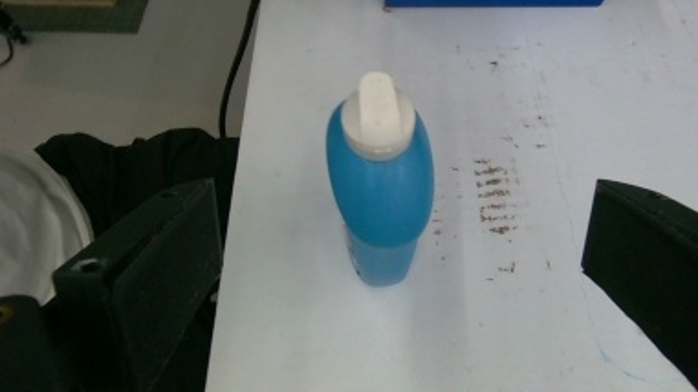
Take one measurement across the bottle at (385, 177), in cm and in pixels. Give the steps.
Real size ≈ 4.8 cm
Edge pixels: (332, 189), (430, 167)
Apparent size = √((430 - 332)² + (189 - 167)²) = 100 px
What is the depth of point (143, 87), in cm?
123.5
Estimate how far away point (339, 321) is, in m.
0.318
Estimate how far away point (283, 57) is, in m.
0.428
